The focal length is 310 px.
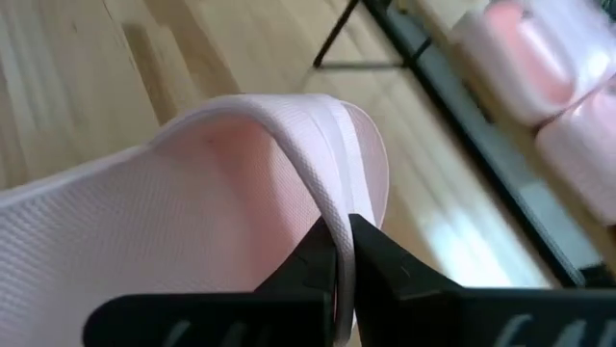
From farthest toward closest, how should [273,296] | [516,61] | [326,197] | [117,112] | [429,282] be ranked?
[117,112] > [516,61] > [326,197] > [429,282] > [273,296]

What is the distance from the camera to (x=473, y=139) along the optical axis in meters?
0.481

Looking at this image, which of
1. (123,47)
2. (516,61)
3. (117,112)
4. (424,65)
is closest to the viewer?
(516,61)

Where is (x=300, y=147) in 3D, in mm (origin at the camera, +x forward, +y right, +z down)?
(85, -4, -7)

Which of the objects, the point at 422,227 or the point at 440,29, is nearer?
the point at 440,29

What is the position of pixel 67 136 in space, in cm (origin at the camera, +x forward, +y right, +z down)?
(22.1, -17.7, -2.8)

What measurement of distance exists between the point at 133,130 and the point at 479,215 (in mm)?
404

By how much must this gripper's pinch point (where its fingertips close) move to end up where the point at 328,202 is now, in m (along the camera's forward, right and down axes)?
(-0.026, -0.007, -0.011)

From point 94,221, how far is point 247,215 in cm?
5.9

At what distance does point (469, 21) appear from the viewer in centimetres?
21.2

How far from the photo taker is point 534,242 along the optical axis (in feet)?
1.425

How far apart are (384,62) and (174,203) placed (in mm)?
443

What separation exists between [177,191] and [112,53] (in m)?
0.219

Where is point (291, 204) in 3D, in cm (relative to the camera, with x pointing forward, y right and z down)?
(14.6, -1.1, 1.4)

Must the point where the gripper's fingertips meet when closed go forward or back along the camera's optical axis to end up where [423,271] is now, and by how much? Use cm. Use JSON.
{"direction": "back", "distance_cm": 4.3}

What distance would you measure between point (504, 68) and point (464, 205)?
0.749 feet

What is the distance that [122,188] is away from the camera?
0.394ft

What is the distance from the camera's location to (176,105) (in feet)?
0.905

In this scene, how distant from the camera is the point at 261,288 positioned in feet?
0.197

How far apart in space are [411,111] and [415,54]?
13.8 cm

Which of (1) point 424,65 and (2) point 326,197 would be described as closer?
(2) point 326,197

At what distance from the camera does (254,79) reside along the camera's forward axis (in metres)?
0.339

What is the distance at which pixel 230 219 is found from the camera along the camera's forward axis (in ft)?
0.464

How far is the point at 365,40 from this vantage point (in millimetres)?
502

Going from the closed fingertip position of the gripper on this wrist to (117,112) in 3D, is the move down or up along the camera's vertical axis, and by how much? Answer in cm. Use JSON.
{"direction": "up", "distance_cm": 6.9}

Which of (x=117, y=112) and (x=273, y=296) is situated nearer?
(x=273, y=296)

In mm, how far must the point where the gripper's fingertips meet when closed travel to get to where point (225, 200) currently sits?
59
